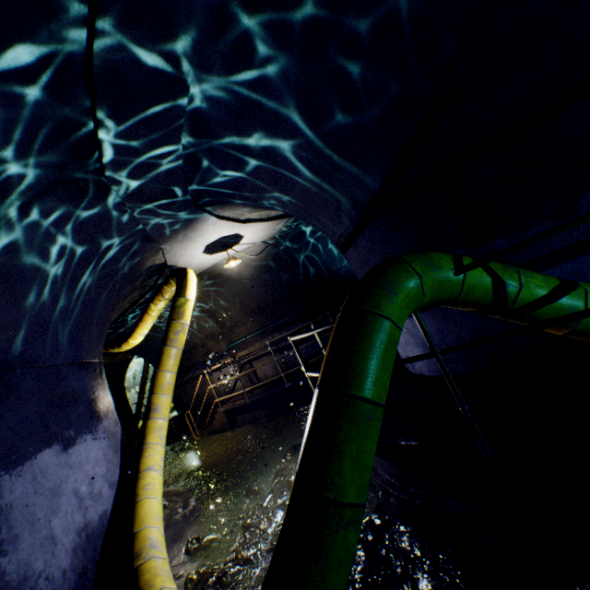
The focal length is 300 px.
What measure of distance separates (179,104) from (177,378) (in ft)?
38.6

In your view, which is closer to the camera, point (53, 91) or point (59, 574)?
point (53, 91)

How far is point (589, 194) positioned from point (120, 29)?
393 cm

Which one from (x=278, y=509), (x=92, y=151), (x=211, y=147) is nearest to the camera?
(x=92, y=151)

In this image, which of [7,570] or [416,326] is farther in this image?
[416,326]

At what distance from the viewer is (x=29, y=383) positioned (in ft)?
11.1

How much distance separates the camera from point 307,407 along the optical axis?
808 cm

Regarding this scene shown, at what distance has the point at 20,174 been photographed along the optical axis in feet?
8.50

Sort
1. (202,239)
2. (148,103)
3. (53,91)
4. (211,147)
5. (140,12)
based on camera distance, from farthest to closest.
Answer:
(202,239) → (211,147) → (148,103) → (53,91) → (140,12)

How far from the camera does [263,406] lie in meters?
8.52

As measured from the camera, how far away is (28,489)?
111 inches

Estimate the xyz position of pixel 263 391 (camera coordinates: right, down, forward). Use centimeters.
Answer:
(-92, 278, 850)

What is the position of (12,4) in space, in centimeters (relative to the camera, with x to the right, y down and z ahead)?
(-163, -168, 170)

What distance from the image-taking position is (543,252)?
281 cm

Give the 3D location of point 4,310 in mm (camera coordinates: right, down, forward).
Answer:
(-3012, 158, 3055)

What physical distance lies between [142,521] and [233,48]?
5.17 m

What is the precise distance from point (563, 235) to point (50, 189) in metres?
4.99

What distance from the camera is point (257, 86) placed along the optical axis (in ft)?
9.54

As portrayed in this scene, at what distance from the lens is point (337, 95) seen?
2.96 meters

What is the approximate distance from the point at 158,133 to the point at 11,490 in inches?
143

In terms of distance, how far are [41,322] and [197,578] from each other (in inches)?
140

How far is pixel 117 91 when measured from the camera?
246cm

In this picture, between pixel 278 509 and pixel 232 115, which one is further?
pixel 278 509
